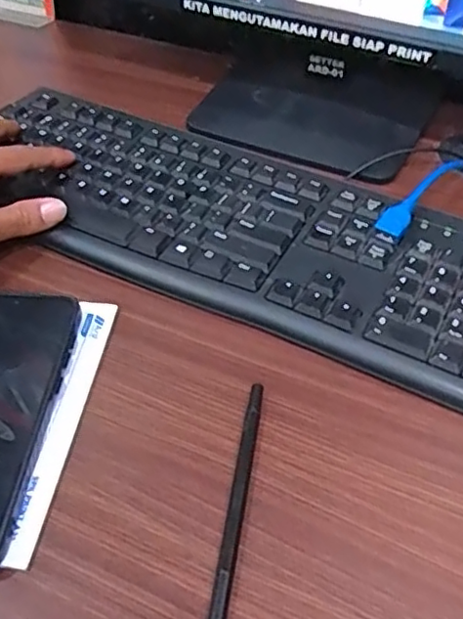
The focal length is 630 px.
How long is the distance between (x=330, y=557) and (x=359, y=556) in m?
0.014

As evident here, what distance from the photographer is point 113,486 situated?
321 millimetres

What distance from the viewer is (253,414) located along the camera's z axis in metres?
0.348

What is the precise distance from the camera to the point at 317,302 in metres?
0.381

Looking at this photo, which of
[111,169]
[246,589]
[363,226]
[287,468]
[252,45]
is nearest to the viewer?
[246,589]

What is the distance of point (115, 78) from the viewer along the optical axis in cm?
63.0

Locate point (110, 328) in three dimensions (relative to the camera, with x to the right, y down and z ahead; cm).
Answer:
(-7.6, 1.1, 39.2)

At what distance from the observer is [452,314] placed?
14.75 inches

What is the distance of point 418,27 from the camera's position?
0.458 m

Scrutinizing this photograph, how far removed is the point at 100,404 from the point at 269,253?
0.145 m

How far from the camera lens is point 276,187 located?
45.8 centimetres

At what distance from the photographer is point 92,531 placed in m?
0.306

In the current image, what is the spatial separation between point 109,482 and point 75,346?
86mm

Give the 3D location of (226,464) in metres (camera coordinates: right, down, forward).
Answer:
(-0.003, 0.080, 0.329)

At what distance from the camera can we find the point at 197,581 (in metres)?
0.291

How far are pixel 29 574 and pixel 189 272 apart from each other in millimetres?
194

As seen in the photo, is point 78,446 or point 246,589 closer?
point 246,589

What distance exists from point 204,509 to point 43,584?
0.080 meters

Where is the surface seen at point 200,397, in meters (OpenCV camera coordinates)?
(-0.018, 0.050, 0.359)

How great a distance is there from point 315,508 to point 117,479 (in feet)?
0.329

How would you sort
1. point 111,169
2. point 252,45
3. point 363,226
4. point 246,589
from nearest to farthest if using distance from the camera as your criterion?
point 246,589
point 363,226
point 111,169
point 252,45

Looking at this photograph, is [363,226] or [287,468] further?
[363,226]

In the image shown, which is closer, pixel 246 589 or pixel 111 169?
pixel 246 589
